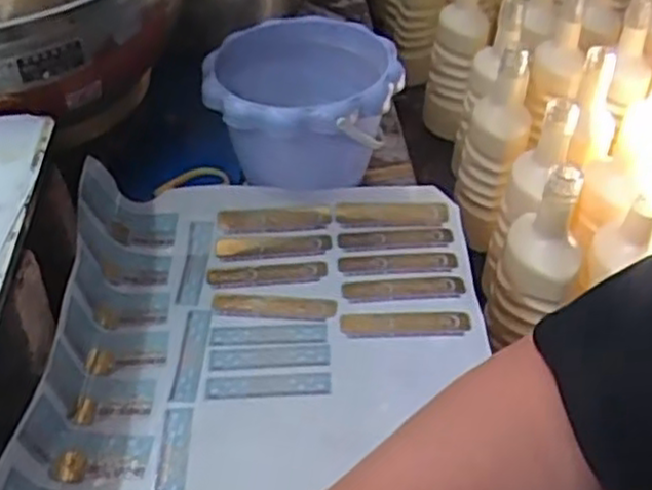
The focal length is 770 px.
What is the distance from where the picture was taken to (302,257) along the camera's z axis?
61.0cm

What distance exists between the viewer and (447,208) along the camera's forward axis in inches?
24.98

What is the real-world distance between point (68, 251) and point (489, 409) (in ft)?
0.966

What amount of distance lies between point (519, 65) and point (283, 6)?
267mm

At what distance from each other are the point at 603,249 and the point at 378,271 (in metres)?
0.246

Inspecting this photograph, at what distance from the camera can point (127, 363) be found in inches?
20.96

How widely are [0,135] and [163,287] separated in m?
0.161

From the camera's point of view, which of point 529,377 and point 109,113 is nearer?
point 529,377

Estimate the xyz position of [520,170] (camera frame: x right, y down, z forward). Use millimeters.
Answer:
(207, -80, 828)

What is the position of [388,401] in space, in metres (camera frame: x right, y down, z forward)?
(0.041, 0.102, 0.503)

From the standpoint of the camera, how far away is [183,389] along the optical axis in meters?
0.515

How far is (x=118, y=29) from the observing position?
1.736 feet

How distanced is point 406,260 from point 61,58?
0.291m

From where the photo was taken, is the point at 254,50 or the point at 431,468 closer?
the point at 431,468

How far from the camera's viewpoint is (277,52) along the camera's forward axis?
25.32 inches

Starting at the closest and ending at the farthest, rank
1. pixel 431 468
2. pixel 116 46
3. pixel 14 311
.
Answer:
1. pixel 431 468
2. pixel 14 311
3. pixel 116 46

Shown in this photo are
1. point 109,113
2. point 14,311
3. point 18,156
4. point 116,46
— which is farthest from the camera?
point 109,113

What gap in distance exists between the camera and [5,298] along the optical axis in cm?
41.0

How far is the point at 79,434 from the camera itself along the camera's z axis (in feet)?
1.592

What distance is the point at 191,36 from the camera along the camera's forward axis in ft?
2.354

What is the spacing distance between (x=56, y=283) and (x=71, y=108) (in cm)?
13.7

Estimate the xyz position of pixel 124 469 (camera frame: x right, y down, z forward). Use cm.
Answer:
(-12.4, 13.9, 47.0)

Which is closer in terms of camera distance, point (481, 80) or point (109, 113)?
point (109, 113)
